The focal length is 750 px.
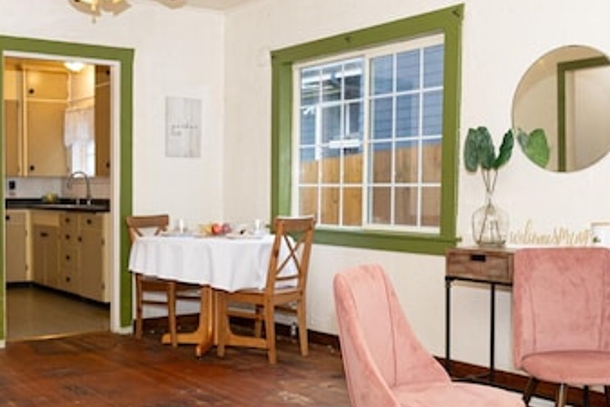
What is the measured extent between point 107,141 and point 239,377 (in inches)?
116

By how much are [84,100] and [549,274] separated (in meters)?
6.21

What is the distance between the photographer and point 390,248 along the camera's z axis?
5.13 metres

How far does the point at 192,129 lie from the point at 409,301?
2.54 meters

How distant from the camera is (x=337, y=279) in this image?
239 centimetres

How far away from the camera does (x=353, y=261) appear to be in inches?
213

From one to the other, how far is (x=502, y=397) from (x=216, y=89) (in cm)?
468

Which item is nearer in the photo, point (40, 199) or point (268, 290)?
point (268, 290)

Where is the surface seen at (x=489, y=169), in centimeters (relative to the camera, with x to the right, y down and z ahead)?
(103, -19, 440)

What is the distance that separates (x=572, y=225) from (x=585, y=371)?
1313 millimetres

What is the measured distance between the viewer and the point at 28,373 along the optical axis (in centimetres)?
453

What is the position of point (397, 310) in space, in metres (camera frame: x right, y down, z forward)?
(0.32, 0.38, 2.69)

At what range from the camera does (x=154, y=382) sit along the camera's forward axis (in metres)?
4.38

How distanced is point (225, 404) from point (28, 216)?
17.6 ft

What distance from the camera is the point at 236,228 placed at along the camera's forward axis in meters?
5.92

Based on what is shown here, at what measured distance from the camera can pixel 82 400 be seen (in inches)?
155

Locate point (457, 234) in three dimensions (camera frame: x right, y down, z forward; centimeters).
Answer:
(91, 19, 468)

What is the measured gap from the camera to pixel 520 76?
4.39 meters

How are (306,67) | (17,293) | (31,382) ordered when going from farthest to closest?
(17,293) → (306,67) → (31,382)

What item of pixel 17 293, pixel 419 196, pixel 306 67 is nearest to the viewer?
pixel 419 196

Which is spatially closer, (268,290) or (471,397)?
(471,397)

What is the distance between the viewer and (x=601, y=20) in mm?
4009

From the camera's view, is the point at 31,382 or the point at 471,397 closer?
the point at 471,397
